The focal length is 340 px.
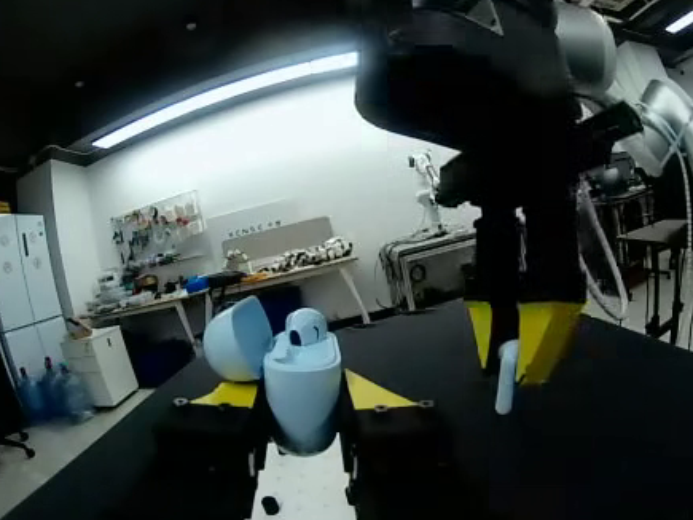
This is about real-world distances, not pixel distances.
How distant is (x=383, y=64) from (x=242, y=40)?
3.524 m

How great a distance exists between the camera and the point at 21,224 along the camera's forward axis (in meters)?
2.067

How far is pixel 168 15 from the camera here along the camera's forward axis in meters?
2.132

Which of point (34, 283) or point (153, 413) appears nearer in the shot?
point (153, 413)

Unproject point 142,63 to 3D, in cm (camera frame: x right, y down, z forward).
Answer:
(-208.0, -206.7, 258.9)

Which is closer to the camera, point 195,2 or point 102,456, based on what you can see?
point 102,456

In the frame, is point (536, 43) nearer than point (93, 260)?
Yes

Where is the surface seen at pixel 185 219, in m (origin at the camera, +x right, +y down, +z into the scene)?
(-1.599, -0.401, 3.071)

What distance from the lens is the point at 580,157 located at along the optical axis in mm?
113

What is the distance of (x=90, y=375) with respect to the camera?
193.7 cm

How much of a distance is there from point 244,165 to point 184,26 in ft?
5.182

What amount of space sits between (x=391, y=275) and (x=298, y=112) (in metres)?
1.820

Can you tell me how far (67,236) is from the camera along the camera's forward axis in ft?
8.656

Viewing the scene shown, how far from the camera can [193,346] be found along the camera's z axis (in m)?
2.567

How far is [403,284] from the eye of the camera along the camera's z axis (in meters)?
2.378

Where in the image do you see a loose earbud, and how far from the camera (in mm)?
(507, 386), 127 mm

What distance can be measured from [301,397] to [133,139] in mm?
4076

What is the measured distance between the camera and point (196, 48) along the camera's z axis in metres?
2.669
